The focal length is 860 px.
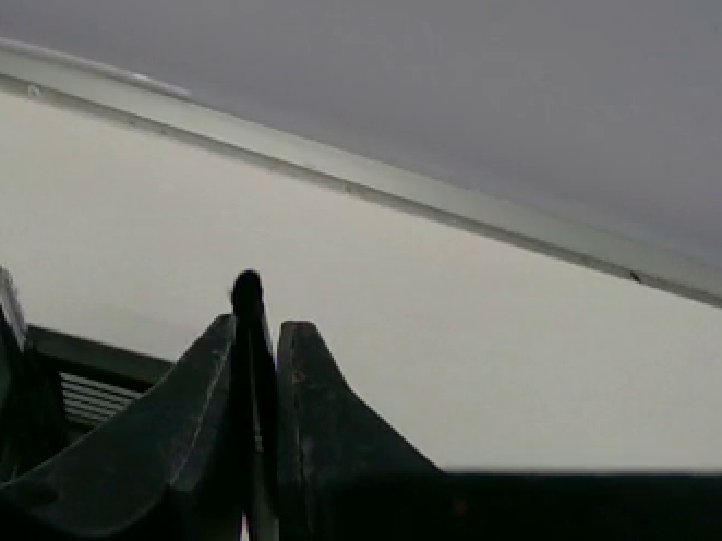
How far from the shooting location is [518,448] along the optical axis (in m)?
0.480

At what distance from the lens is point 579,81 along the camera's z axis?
0.454m

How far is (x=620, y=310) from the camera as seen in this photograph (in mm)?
537

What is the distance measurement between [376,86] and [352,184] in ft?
0.223

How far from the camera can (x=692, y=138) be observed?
0.478 metres

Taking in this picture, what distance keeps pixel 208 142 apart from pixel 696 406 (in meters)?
0.333

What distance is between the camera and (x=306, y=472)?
0.259 feet

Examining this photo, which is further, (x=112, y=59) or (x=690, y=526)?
(x=112, y=59)

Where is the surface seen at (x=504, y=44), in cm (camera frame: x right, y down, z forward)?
(7.3, -11.6, 43.9)

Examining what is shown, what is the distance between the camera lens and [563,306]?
1.731 ft

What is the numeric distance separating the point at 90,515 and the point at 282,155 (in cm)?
47.0

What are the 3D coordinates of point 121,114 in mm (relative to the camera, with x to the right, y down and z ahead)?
(-146, -95, 507)

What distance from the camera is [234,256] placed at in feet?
1.581

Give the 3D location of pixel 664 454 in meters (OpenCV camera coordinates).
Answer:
(0.172, 0.105, 0.503)

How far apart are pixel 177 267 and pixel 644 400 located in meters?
0.283

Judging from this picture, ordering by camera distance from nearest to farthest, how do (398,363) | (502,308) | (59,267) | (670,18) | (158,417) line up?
1. (158,417)
2. (670,18)
3. (59,267)
4. (398,363)
5. (502,308)

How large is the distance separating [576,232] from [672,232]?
0.203 ft

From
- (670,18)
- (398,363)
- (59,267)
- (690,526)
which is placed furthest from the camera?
(398,363)

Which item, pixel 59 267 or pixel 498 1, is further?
pixel 59 267

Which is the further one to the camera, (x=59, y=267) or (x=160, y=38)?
(x=160, y=38)

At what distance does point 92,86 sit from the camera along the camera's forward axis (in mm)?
510

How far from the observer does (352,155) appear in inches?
21.32

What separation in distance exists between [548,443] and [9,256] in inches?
12.34
